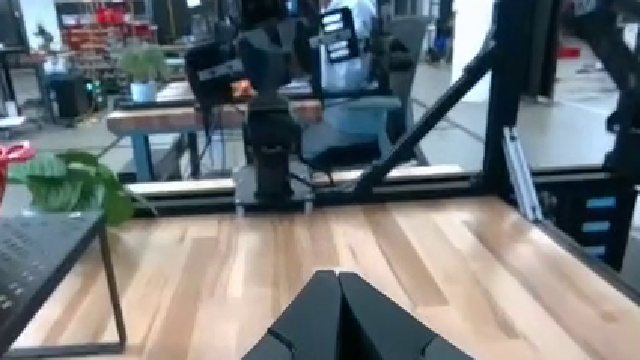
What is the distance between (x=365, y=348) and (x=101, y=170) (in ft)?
2.128

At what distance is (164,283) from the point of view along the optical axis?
582 mm

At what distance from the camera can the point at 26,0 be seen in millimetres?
4038

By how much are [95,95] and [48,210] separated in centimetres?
392.7

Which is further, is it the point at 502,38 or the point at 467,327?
the point at 502,38

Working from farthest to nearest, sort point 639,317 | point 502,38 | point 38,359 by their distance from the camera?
1. point 502,38
2. point 639,317
3. point 38,359

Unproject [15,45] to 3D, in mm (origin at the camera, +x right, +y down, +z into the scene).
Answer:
(-2552, -1124, 4028)

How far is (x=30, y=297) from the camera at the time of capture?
0.290 metres

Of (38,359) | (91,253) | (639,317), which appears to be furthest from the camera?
(91,253)

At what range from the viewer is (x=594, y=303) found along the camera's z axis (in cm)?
52.7

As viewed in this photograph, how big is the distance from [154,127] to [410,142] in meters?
1.329

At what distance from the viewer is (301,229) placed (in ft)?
2.399

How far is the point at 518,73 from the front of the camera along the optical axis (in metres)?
0.794

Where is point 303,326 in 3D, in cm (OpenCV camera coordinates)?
(-0.3, 2.3, 7.5)

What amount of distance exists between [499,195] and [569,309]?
0.342m

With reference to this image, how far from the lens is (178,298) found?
54.7 centimetres

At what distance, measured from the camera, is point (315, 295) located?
89 mm

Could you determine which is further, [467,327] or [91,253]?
[91,253]

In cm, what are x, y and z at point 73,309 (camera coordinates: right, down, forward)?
(-28.0, 14.6, 52.7)

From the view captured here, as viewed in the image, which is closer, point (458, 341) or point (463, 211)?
point (458, 341)

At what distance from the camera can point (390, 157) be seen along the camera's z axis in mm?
828

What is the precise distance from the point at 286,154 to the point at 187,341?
0.387m

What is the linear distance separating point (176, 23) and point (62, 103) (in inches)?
45.85
